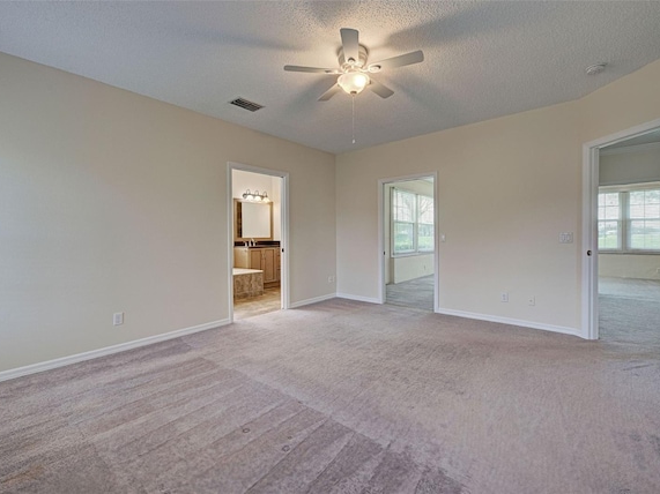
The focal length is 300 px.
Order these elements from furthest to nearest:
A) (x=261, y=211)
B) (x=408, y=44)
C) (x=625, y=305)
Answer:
(x=261, y=211) → (x=625, y=305) → (x=408, y=44)

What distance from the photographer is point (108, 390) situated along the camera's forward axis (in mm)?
2414

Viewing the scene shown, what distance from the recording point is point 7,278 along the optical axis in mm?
2606

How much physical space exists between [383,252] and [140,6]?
14.1 feet

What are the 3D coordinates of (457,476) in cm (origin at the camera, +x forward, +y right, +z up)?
(150, 63, -114)

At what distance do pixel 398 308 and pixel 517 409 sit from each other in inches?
113

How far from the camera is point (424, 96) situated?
3347mm

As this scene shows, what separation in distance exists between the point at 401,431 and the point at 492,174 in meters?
3.56

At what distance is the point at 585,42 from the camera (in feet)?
7.85

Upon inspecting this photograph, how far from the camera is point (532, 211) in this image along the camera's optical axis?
3.81 metres

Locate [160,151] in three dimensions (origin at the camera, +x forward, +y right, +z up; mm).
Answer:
(3497, -1930, 1084)

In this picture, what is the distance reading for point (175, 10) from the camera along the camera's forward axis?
82.0 inches

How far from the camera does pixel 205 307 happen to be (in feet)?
12.9

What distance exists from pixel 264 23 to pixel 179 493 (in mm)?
2868

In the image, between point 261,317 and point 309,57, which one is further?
point 261,317

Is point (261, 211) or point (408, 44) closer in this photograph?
point (408, 44)

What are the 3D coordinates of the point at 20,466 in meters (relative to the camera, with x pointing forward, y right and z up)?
(1.64, -1.64, -1.17)

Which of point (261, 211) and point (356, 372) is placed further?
point (261, 211)

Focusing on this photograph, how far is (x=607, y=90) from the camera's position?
10.2 feet

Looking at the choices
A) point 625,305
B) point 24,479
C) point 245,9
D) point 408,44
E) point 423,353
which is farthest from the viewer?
point 625,305

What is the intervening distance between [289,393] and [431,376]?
119 cm

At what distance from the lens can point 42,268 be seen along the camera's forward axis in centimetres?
276

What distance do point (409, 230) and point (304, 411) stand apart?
21.4ft
